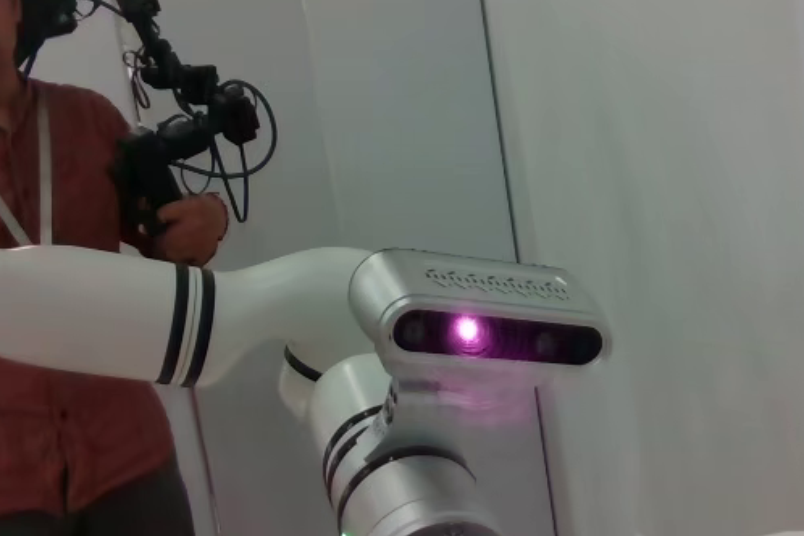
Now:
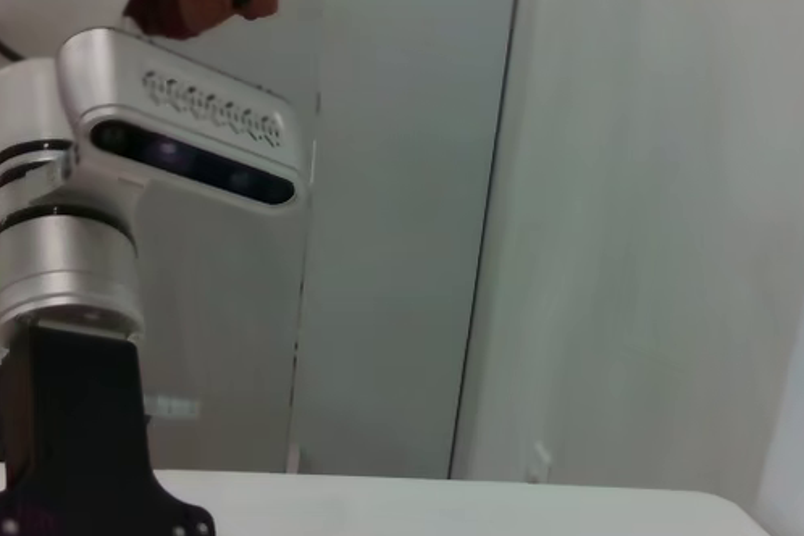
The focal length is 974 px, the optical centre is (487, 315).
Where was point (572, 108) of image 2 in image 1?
[585, 228]
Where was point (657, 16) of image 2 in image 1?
[633, 132]
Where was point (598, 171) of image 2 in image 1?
[623, 276]
